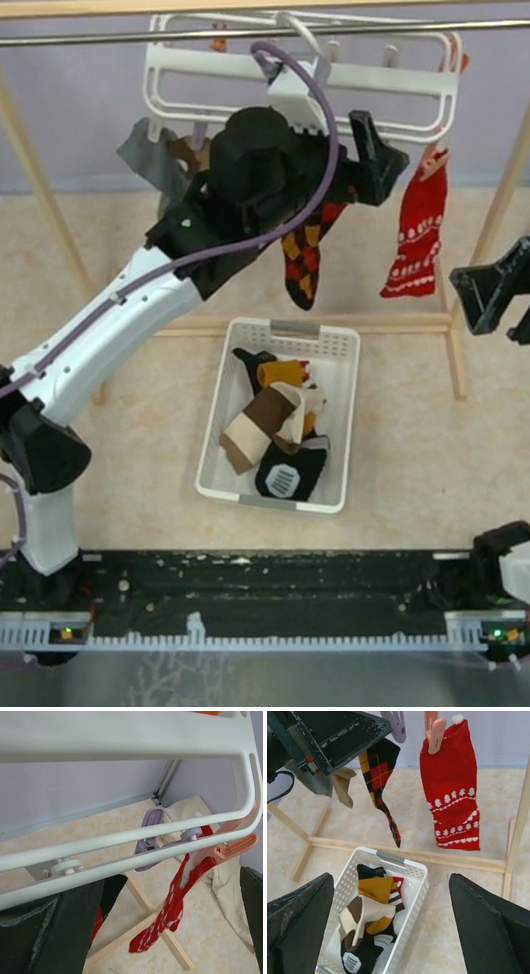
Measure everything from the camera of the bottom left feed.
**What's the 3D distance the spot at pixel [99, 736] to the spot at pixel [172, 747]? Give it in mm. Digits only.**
37

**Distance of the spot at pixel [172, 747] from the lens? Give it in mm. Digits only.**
115

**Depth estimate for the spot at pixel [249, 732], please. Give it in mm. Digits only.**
142

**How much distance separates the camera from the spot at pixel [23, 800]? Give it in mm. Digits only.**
577

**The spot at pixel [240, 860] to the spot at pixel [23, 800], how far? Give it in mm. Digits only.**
597

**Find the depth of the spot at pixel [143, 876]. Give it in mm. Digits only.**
625

